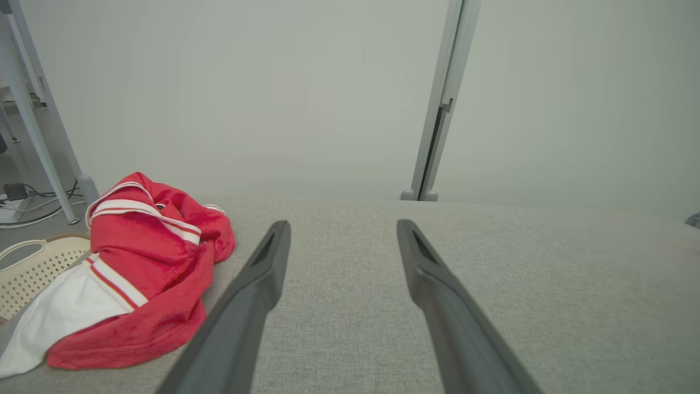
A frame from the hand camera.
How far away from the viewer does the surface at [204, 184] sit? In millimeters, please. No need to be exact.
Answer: 786 mm, roughly.
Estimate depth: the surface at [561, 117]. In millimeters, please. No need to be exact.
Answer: The depth is 722 mm.
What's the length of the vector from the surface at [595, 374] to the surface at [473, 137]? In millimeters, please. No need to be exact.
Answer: ~644 mm
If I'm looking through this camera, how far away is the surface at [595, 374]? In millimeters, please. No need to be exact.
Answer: 217 mm or so.
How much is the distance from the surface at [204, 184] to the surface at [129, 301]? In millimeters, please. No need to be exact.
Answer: Roughly 635 mm.
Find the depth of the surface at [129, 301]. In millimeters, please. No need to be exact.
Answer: The camera is 219 mm from the surface at [129, 301].
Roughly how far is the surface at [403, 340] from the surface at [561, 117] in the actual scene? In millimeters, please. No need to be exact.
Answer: My estimate is 808 mm.
